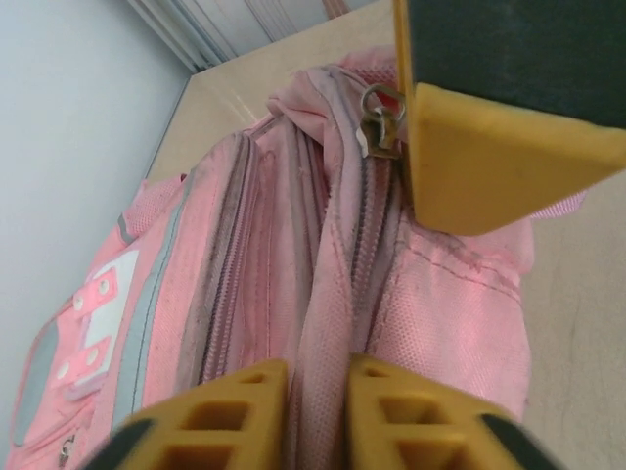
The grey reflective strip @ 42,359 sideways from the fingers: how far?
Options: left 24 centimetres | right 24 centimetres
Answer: left 24 centimetres
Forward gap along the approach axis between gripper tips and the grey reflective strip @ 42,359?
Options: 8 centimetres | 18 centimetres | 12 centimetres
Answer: 18 centimetres
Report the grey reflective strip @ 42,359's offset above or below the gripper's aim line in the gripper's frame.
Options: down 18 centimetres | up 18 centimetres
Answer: down 18 centimetres
